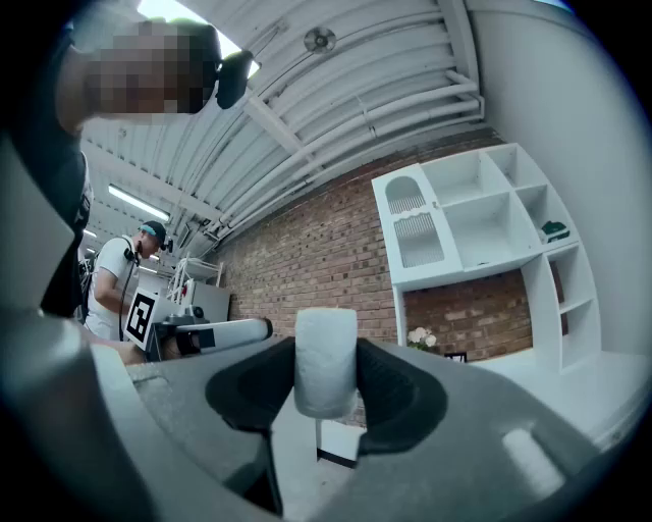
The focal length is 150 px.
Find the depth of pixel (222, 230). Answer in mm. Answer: 2458mm
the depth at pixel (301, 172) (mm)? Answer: 1526mm
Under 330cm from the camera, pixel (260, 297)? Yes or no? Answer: Yes
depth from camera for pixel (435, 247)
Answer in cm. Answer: 60.6cm
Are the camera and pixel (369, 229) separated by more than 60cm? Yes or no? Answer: Yes
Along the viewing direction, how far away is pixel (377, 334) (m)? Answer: 0.918m
